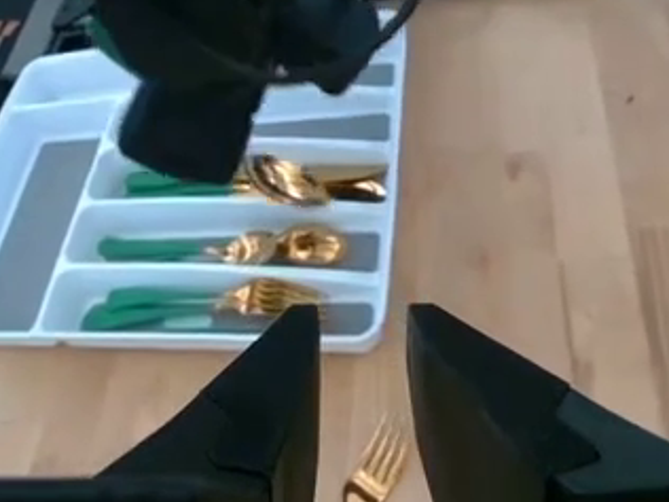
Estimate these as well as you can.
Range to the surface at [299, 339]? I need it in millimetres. Around 91 mm.
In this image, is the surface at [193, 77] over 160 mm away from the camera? yes
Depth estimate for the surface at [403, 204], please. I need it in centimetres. It's roughly 53.2 cm from the lens.
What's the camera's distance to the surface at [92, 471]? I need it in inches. Maybe 19.0 in.
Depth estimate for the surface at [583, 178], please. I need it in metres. The camera is 0.506 m from the surface at [583, 178].
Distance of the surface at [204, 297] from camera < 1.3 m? yes
